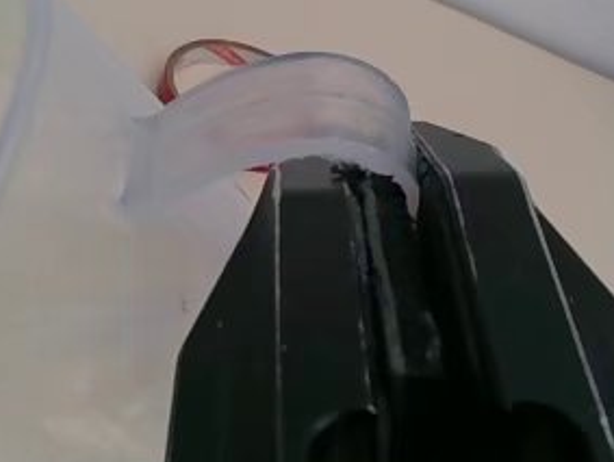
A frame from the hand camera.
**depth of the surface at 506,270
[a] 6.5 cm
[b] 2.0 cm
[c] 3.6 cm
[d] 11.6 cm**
a

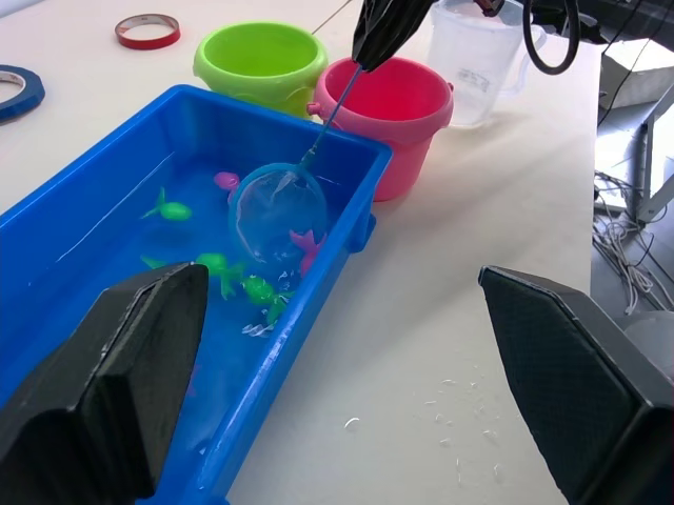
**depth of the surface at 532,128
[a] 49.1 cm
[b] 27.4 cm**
a

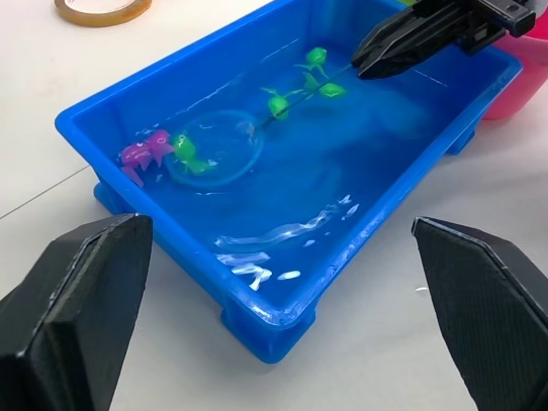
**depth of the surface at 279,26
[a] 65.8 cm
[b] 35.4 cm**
b

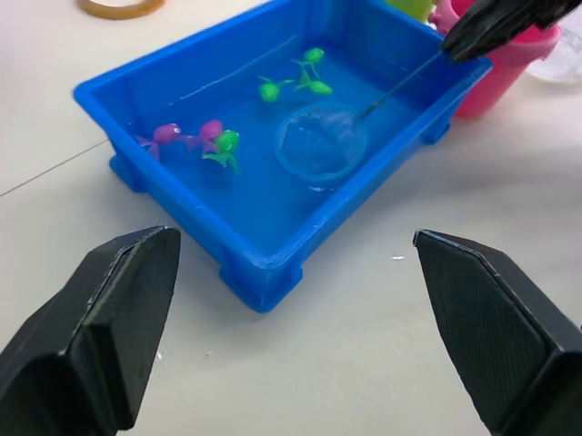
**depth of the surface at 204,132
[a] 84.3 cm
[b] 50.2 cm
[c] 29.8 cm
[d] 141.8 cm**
c

